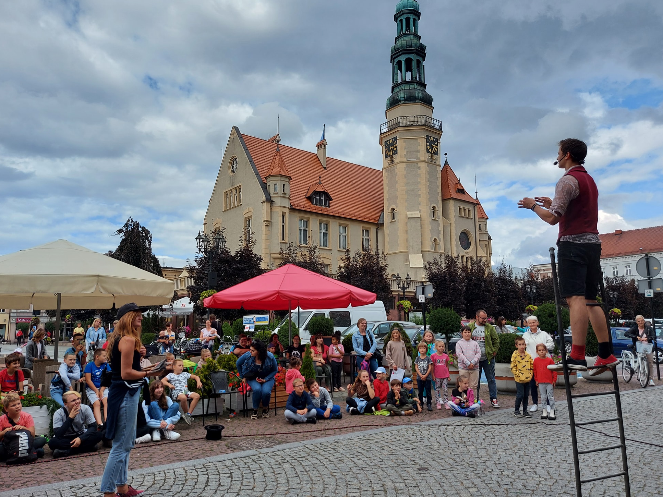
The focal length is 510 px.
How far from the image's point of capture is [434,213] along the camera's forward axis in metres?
42.6

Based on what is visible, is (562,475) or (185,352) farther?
(185,352)

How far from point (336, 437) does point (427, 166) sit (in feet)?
119

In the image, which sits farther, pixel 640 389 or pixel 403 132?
pixel 403 132

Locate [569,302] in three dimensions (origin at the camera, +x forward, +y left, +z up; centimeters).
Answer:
(356, -168, -38)

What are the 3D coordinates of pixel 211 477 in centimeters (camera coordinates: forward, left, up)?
(589, 139, -266)

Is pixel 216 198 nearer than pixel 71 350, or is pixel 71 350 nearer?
pixel 71 350

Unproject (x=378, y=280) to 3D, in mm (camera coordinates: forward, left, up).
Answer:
(33823, -3133, -2160)

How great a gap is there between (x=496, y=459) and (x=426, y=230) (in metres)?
35.7

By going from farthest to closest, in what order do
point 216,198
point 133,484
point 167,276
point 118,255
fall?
point 167,276
point 216,198
point 118,255
point 133,484

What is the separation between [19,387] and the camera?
8652 millimetres

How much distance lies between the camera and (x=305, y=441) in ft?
25.3

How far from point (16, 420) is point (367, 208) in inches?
1644

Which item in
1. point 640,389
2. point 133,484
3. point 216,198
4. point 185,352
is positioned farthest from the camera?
point 216,198

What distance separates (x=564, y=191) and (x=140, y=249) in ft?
125

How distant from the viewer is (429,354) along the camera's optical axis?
36.8 feet

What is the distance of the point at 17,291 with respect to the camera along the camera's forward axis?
8.54 metres

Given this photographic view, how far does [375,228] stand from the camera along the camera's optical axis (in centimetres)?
4688

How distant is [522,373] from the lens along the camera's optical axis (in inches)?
381

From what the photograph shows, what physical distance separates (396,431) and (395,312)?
1145 inches

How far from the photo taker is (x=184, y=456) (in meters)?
6.97

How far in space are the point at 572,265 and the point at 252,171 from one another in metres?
39.7

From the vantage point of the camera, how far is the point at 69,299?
12568 mm
